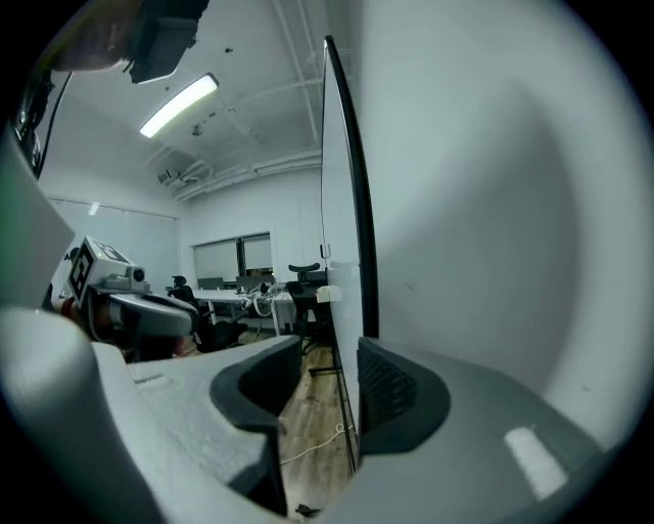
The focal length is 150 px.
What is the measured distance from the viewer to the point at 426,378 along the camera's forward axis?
0.162ft

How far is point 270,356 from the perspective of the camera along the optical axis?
0.07 metres

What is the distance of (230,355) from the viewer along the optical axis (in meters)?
0.06

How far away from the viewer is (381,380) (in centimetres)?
7.4

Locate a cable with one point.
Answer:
[313, 448]

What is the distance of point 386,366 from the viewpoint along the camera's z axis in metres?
0.07
